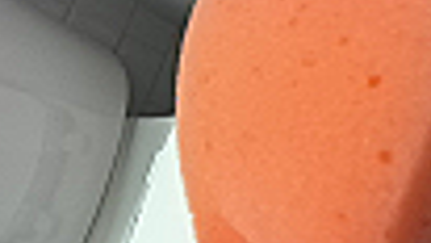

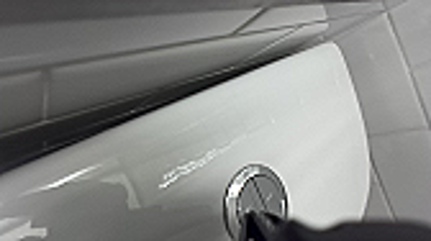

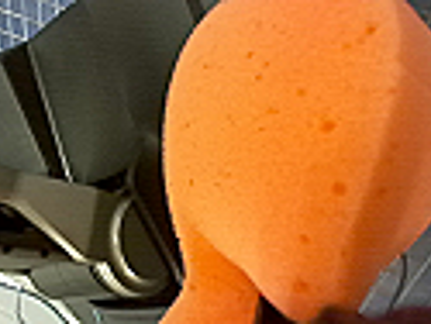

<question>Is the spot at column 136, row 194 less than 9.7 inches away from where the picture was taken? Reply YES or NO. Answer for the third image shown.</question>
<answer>NO</answer>
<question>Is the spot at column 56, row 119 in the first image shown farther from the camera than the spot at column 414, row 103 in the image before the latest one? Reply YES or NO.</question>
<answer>YES</answer>
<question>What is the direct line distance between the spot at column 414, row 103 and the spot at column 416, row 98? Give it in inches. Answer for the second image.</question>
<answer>0.3 inches</answer>
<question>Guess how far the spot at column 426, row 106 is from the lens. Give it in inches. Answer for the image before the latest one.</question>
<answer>11.5 inches</answer>
